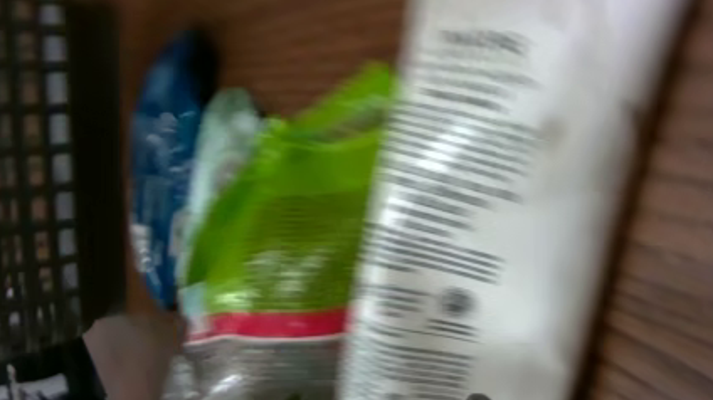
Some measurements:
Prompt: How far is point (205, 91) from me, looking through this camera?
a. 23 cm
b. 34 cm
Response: b

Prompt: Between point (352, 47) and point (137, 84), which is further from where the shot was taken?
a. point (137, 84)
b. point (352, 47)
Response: a

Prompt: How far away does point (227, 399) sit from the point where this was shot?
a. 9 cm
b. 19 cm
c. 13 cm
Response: b

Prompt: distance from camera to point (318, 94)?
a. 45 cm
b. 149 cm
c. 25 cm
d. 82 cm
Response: c

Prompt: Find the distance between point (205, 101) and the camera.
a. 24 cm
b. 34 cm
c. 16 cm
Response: b

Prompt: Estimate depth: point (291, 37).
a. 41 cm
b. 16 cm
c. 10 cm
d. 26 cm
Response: d

